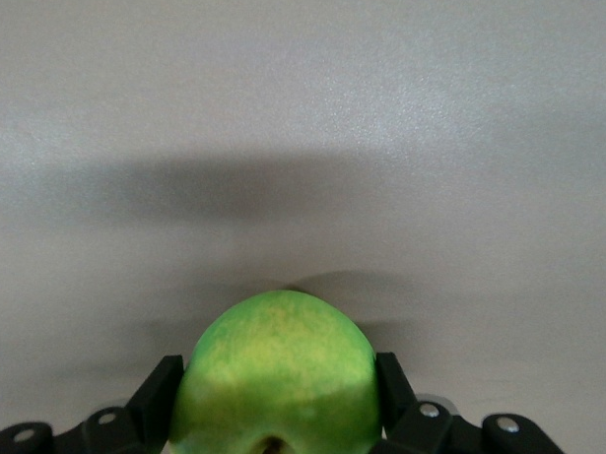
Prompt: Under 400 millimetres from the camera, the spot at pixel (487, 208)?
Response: Yes

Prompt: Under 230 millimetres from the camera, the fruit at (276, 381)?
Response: Yes

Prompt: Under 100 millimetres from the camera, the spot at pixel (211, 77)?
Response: No

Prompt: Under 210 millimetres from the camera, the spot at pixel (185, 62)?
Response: Yes

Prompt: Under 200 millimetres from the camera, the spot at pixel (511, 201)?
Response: Yes

